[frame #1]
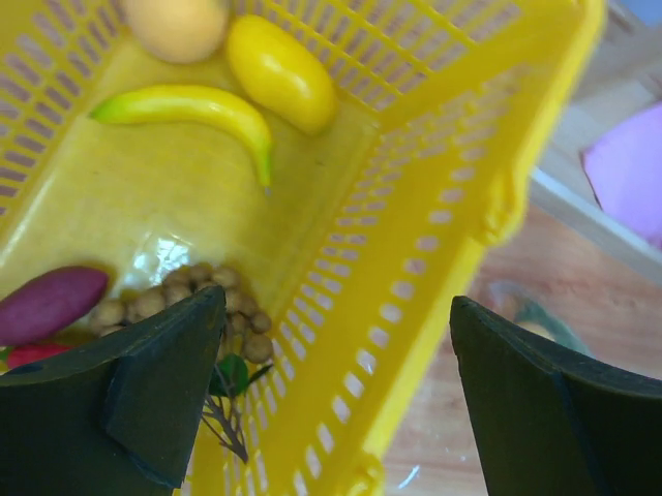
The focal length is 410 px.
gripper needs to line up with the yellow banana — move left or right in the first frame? left
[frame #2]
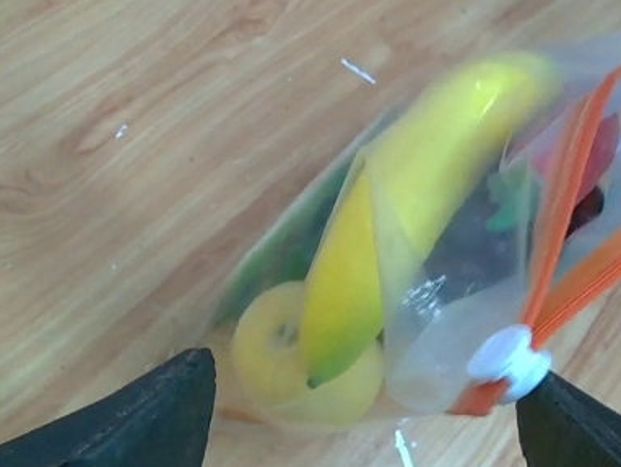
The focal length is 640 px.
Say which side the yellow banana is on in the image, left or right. right
